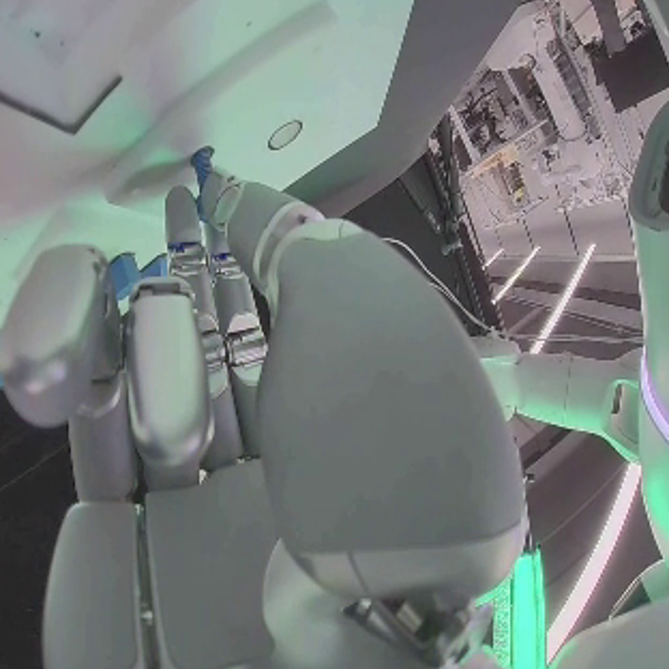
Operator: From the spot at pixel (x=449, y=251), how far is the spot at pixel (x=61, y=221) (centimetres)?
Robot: 74.9
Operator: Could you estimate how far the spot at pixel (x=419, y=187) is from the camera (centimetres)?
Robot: 69.0
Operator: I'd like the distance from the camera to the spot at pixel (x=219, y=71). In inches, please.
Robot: 3.0
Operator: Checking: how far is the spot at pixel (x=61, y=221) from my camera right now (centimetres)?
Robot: 8.4
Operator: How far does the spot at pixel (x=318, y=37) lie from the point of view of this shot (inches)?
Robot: 3.6
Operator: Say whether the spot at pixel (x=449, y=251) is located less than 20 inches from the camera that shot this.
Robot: no
